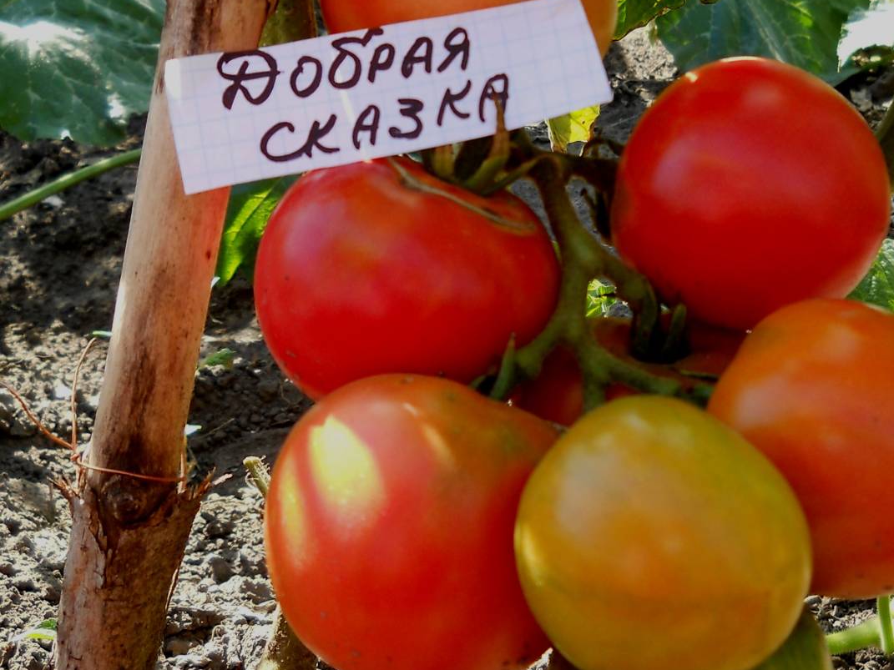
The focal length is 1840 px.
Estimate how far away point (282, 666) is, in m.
0.575
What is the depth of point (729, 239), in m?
0.423
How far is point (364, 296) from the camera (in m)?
0.417
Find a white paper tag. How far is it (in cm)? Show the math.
Position in the image: (381, 93)
Opposite edges: (177, 128), (598, 48)
Apparent size = √((598 − 177)² + (128 − 48)²) = 429 px
Physical size ≈ 10.0 cm
Depth = focal length × physical size ÷ apparent size = 1840 × 10.0 ÷ 429 = 42.9 cm
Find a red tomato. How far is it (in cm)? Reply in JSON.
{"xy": [406, 534], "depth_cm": 38.5}
